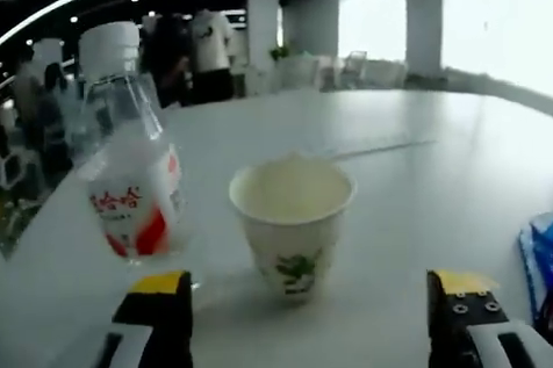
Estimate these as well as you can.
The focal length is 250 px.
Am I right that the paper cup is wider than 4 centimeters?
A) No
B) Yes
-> B
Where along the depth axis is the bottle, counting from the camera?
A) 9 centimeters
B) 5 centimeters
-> A
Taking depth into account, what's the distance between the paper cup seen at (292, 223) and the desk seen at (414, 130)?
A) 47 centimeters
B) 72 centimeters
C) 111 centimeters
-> A
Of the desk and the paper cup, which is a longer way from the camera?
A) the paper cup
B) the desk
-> B
